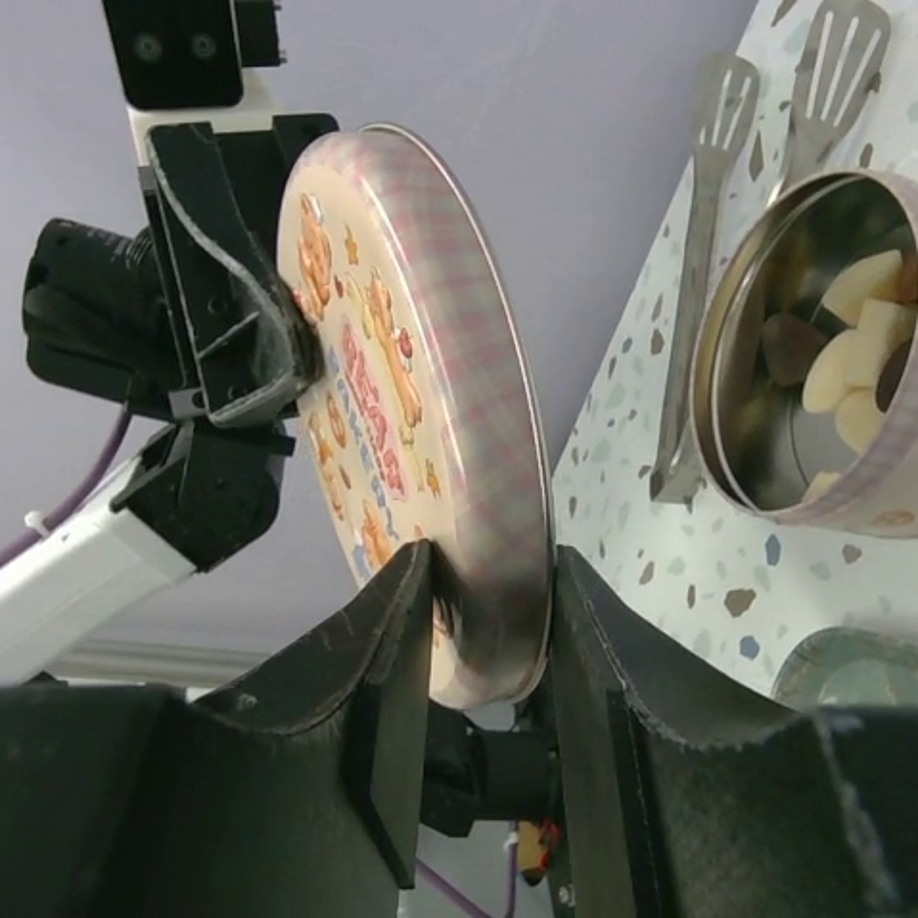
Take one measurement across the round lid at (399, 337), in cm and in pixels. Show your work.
Physical span: about 11.3 cm
Edges: (351, 133), (487, 701)
Apparent span = sqrt((487 - 351)^2 + (701 - 133)^2) = 584 px
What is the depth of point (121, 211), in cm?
54.5
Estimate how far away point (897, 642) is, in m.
0.273
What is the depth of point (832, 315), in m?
0.325
